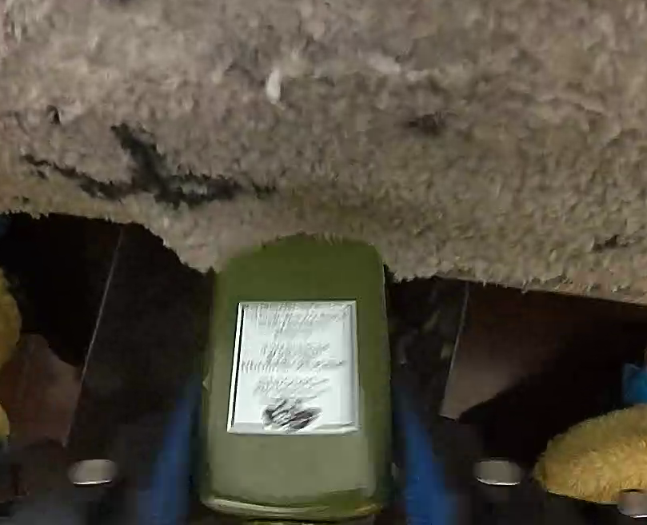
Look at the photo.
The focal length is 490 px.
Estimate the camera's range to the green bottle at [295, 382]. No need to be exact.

98 millimeters

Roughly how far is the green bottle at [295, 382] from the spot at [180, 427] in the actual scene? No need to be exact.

25 millimeters

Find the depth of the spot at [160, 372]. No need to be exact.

259 millimeters

